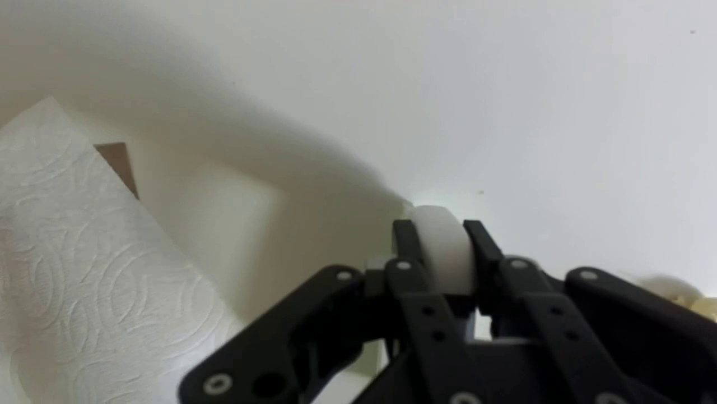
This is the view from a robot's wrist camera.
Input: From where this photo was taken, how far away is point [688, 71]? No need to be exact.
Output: 7in
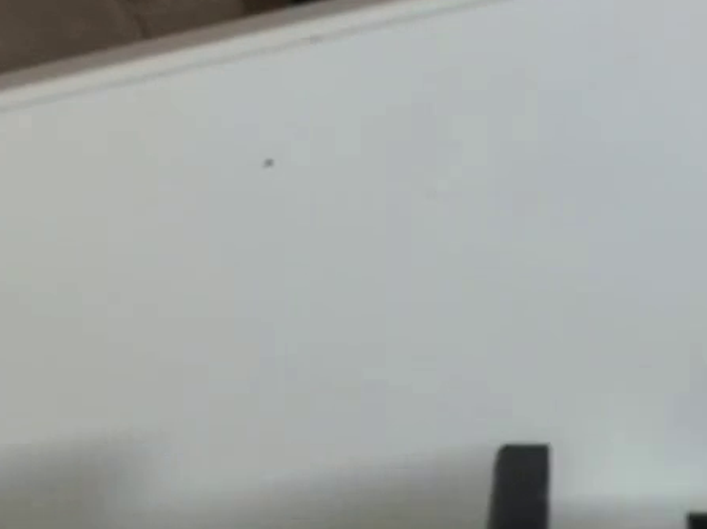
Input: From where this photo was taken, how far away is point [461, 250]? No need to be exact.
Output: 7in
